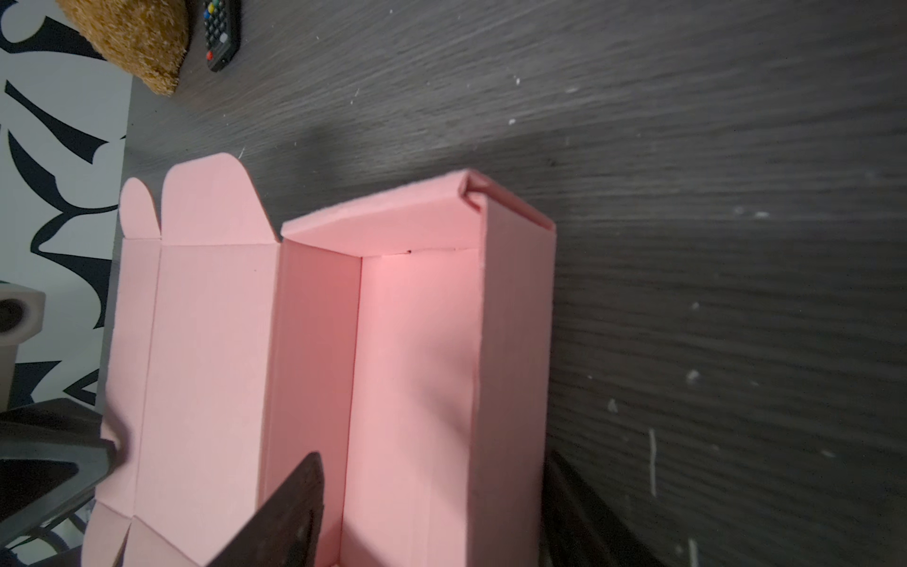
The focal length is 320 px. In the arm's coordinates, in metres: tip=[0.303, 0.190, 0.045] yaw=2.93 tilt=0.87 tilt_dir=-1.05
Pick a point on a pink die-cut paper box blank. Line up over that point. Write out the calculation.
Pink die-cut paper box blank: pixel (357, 341)
Spot straight below the gripper: (466, 447)
Error right in the picture: about -0.059 m
Error up in the picture: about 0.034 m
Picture right, in the arm's axes = (cos(yaw), sin(yaw)) = (cos(2.93), sin(2.93)) = (-0.978, 0.210)
Picture up, in the arm's axes = (-sin(yaw), cos(yaw)) = (-0.210, -0.978)
Move = error right * picture right + error up * picture up = -0.059 * (-0.978, 0.210) + 0.034 * (-0.210, -0.978) = (0.051, -0.046) m
Target = tip + move = (0.303, 0.190) + (0.051, -0.046) = (0.354, 0.144) m
Length of the move = sqrt(0.051^2 + (-0.046)^2) = 0.069 m
Lined up before moving (within 0.02 m)? 0.069 >= 0.02, so no
